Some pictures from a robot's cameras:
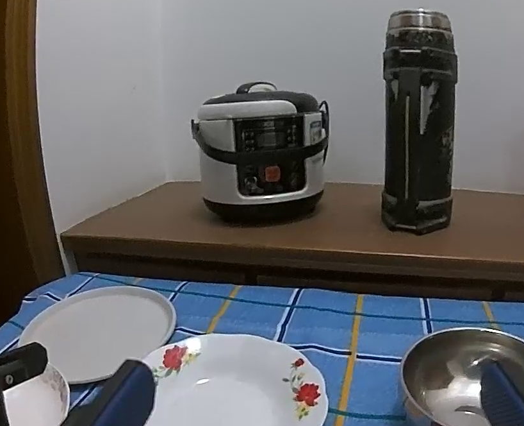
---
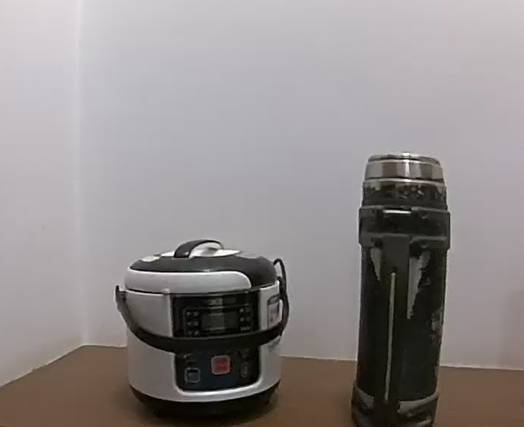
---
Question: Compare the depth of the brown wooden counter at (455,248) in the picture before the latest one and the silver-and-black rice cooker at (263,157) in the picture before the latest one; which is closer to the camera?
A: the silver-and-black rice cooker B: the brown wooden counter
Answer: B

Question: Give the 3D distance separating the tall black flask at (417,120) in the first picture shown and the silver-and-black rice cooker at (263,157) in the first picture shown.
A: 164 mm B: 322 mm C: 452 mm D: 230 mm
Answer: D

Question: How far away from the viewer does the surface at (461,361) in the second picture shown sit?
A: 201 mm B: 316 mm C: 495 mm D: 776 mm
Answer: D

